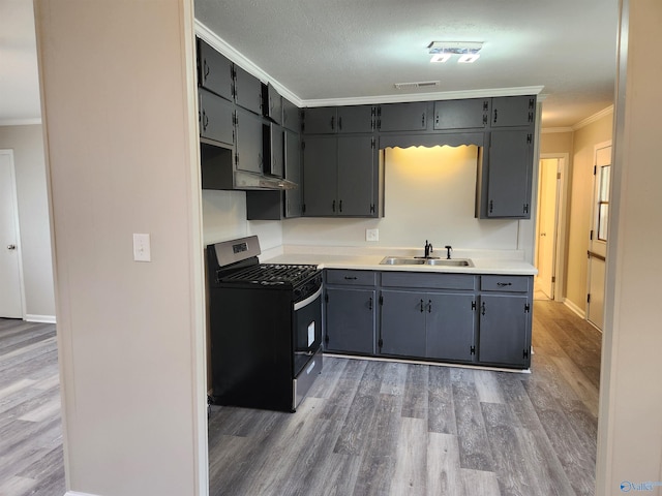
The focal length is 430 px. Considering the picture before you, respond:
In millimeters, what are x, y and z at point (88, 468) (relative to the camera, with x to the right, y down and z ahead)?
(-1085, 988, 1937)

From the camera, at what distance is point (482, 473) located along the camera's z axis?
226cm

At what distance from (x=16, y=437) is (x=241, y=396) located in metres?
1.37

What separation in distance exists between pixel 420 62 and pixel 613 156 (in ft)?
6.21

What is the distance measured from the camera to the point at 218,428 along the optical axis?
275 centimetres

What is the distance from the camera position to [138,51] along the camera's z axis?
5.53 feet

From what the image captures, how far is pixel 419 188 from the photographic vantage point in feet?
14.3

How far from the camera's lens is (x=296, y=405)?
2.98m

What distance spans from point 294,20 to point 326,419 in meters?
2.44

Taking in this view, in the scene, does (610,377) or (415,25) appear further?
(415,25)

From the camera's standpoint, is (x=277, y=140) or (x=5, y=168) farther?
(x=5, y=168)

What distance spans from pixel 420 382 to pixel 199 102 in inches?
102

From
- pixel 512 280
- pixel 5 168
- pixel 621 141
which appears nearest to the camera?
pixel 621 141

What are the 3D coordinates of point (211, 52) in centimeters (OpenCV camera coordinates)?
(-69, -114, 251)

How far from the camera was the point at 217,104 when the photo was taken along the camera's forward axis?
2.59 meters

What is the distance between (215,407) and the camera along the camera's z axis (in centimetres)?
304

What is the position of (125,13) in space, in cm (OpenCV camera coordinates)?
(-80, -91, 168)

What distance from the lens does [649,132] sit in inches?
55.8

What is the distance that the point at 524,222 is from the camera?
4.13m

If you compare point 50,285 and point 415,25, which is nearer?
point 415,25

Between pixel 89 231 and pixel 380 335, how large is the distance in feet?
8.63

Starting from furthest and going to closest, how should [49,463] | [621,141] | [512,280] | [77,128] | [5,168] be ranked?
[5,168], [512,280], [49,463], [77,128], [621,141]

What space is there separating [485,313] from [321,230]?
1.86m
